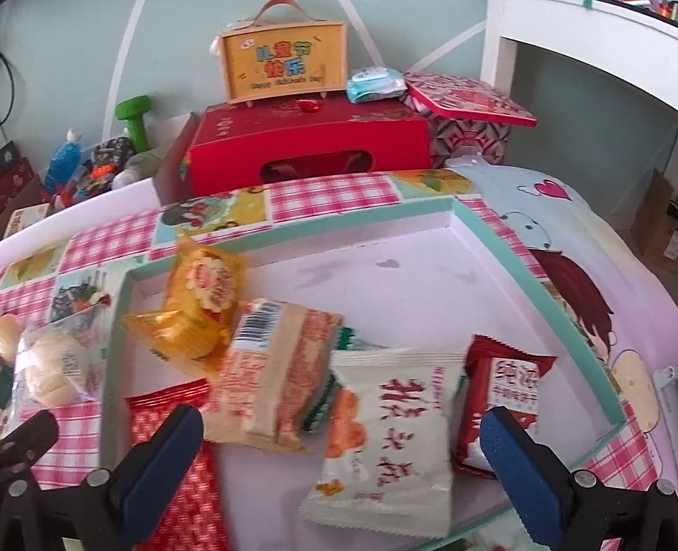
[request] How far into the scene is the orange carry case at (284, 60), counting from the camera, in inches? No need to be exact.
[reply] Approximately 18 in.
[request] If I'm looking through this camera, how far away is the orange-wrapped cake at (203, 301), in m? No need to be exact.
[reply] The orange-wrapped cake at (203, 301) sits about 0.19 m away.
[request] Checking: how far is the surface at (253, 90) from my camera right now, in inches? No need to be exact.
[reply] About 19 in from the camera.
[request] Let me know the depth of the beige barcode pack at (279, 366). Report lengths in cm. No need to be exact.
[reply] The camera is 16 cm from the beige barcode pack at (279, 366).
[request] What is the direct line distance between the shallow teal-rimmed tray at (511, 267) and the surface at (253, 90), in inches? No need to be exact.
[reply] About 19 in apart.
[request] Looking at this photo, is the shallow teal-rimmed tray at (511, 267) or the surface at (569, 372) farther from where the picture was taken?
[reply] That would be the shallow teal-rimmed tray at (511, 267).
